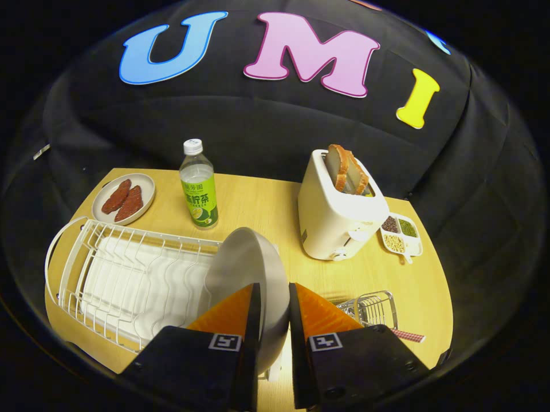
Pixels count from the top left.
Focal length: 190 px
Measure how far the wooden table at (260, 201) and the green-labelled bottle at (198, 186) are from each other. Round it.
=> Around 19 cm.
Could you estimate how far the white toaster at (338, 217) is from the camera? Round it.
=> Around 26 cm.
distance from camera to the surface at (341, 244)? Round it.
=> Around 30 cm.
